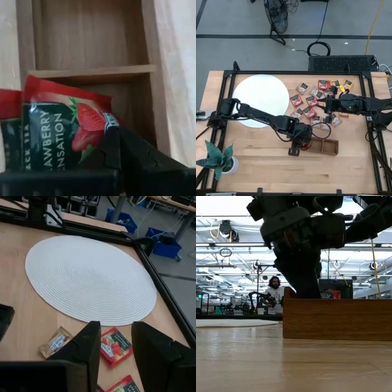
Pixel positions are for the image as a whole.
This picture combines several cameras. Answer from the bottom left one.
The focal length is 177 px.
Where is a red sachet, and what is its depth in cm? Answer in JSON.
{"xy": [114, 348], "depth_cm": 33.3}
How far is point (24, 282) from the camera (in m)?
0.39
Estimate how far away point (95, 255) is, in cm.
55.5
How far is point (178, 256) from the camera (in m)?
2.79
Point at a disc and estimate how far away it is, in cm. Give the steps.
Location: (92, 277)
Opposite edges: (25, 263), (156, 298)
Apparent size = √((156 − 25)² + (298 − 263)²) = 136 px
Actual size ≈ 35.6 cm
Depth = focal length × actual size / apparent size = 177 × 35.6 / 136 = 46.3 cm
